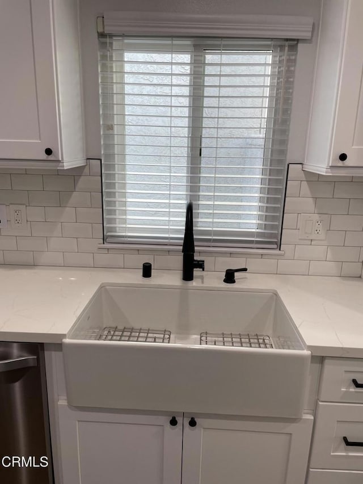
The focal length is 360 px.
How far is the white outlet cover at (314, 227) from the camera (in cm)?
171.0
